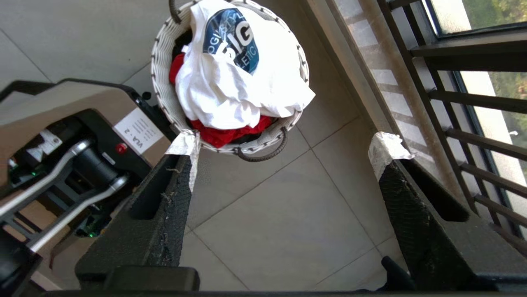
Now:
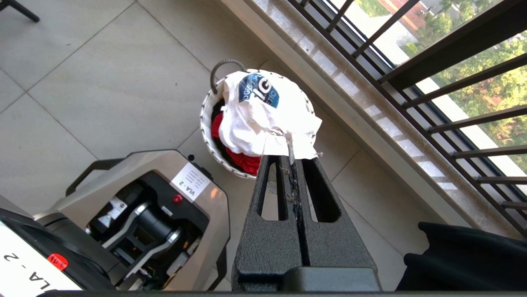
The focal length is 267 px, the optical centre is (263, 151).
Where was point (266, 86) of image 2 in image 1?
[246, 36]
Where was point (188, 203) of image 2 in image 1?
[134, 155]
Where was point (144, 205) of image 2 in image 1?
[85, 143]
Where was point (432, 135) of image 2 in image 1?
[448, 138]
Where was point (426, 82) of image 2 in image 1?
[474, 72]
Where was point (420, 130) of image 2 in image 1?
[436, 127]
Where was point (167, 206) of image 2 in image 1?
[109, 154]
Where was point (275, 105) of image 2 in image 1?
[251, 69]
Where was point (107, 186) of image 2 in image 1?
[34, 116]
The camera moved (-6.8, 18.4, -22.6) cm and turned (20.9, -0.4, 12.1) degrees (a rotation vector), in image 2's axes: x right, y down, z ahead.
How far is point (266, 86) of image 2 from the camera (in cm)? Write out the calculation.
Same point in image 1: (246, 36)
Lens distortion: small
Corrected for the turn = (246, 36) rotated by (-20.9, 0.4, -12.1) degrees = (237, 144)
Parallax in y = 144 - 86 = 58 px
Pixels from centre = 144 - 151 = -7 px
Depth = (focal length * move down - pixels from centre * move ahead) / parallax = (267 * 18.4 - (-7) * (-22.6)) / 58 = (4912.8 - 158.2) / 58 = 4754.6 / 58 = 82.0 cm
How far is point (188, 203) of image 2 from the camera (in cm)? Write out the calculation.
Same point in image 1: (134, 155)
Lens distortion: small
Corrected for the turn = (134, 155) rotated by (-20.9, 0.4, -12.1) degrees = (139, 287)
Parallax in y = 287 - 203 = 84 px
Pixels from centre = 287 - 151 = 136 px
Depth = (focal length * move down - pixels from centre * move ahead) / parallax = (267 * 18.4 - 136 * (-22.6)) / 84 = (4912.8 - (-3073.6)) / 84 = 7986.4 / 84 = 95.1 cm
